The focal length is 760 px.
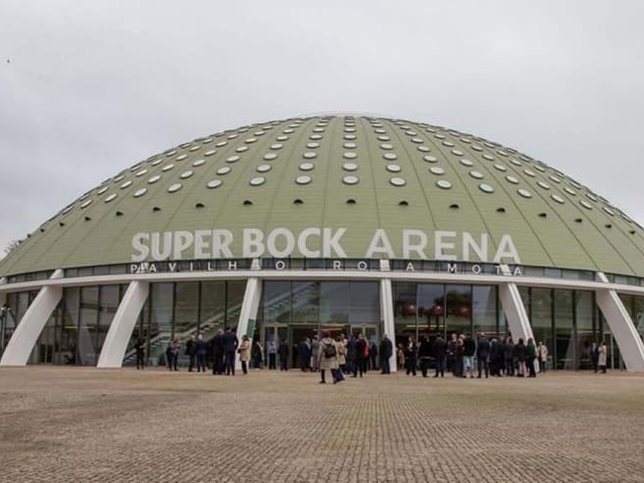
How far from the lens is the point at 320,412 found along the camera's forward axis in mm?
13028

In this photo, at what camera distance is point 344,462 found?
298 inches

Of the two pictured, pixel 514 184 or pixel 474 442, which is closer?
pixel 474 442

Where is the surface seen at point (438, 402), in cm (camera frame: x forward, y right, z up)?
(1551, 240, -332)

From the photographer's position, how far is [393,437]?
954 cm

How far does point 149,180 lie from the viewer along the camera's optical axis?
47.6 metres

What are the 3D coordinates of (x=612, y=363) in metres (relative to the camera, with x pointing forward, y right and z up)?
(40.29, 15.66, -6.55)

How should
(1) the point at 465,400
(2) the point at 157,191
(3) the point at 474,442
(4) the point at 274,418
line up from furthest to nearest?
(2) the point at 157,191 → (1) the point at 465,400 → (4) the point at 274,418 → (3) the point at 474,442

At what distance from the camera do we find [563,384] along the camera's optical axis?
2345 cm

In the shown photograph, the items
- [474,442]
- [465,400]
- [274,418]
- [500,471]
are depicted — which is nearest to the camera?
[500,471]

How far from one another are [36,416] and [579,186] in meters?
48.1

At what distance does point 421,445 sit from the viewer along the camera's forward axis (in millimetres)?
8849

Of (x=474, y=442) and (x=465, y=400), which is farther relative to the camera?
(x=465, y=400)

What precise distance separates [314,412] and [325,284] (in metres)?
25.1

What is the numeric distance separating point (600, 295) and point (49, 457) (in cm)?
3715

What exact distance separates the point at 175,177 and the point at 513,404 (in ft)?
115

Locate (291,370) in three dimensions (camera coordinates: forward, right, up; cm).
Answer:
(3586, -145, -610)

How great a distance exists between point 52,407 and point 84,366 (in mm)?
28193

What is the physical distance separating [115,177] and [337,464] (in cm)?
4948

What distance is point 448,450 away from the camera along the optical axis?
8.37 meters

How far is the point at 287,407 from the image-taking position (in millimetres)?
13965

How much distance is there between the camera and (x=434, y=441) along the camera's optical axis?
920cm

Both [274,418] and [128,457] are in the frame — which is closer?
[128,457]
